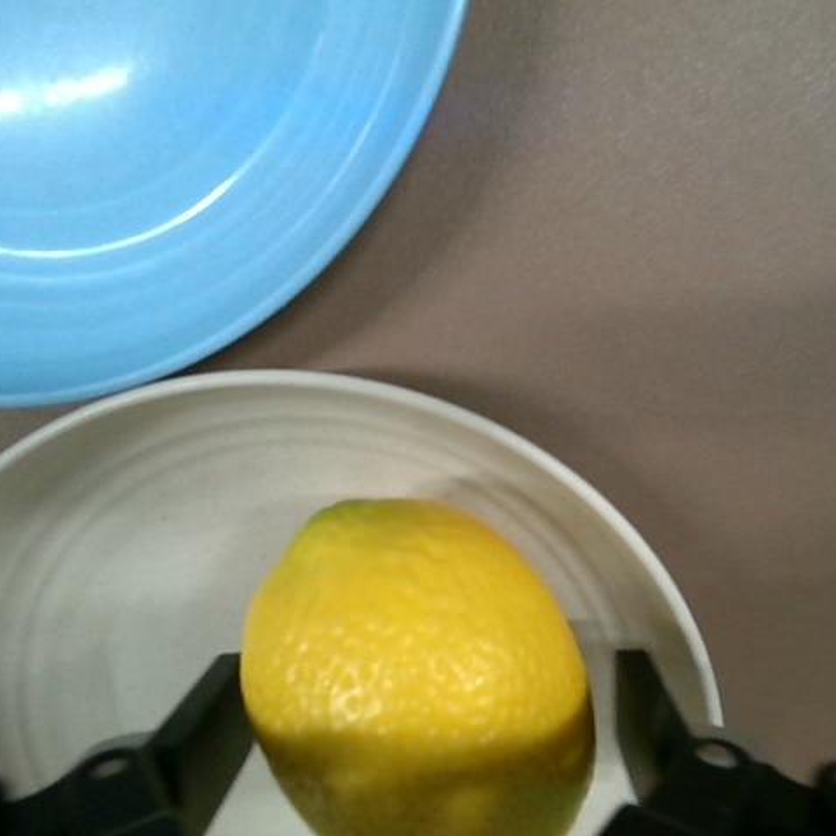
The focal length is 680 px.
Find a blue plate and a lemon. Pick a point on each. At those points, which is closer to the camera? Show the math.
Blue plate: pixel (145, 173), depth ≈ 14.1 cm
Lemon: pixel (418, 701), depth ≈ 11.1 cm
Compare the depths: 11.1 < 14.1
Closer: lemon
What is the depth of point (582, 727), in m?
0.127
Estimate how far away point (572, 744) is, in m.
0.123
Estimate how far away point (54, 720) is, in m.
0.162
